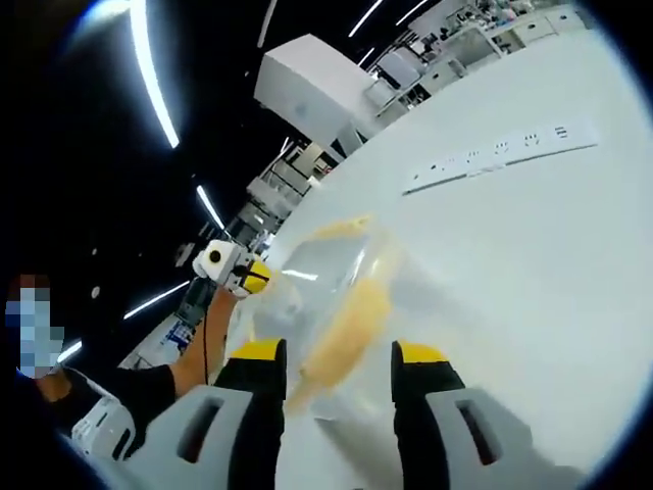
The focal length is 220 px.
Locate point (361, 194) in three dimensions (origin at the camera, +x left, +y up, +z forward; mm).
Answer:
(-55, 135, 520)

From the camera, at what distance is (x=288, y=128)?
3.399 meters

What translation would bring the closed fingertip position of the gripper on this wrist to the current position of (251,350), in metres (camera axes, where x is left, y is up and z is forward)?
(0.054, 0.006, -0.037)

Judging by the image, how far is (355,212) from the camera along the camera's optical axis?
0.470 meters

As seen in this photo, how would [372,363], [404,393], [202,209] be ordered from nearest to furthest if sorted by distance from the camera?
[404,393] → [372,363] → [202,209]

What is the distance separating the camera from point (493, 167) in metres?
0.185

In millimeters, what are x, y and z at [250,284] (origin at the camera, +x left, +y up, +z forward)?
(143, -57, 324)

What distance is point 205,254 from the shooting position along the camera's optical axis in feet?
1.133

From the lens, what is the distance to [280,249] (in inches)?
41.17

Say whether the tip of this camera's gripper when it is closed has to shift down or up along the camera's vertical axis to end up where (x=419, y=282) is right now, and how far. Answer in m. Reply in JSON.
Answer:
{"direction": "up", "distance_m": 0.024}

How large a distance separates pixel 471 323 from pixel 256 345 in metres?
0.137

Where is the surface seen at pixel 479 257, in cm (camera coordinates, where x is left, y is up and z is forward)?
(-11.4, -0.7, 15.0)

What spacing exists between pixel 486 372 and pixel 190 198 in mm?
4940

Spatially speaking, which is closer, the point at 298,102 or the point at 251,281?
the point at 251,281

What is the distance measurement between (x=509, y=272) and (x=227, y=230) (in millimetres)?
6535

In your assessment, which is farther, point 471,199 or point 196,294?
point 196,294

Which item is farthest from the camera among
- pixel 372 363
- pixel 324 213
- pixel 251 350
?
pixel 324 213

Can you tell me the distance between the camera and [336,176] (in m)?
1.111

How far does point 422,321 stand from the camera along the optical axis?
0.161 m

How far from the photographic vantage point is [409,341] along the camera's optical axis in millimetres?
158

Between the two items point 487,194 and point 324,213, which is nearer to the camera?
point 487,194

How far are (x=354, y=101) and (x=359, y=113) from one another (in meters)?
0.221

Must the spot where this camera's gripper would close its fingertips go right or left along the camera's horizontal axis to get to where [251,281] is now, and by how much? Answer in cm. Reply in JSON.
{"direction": "left", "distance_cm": 15.3}

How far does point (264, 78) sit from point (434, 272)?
366.8 cm

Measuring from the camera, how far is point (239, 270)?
0.364m

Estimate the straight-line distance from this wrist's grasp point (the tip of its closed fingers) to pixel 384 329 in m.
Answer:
0.073

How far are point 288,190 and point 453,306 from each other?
6.409m
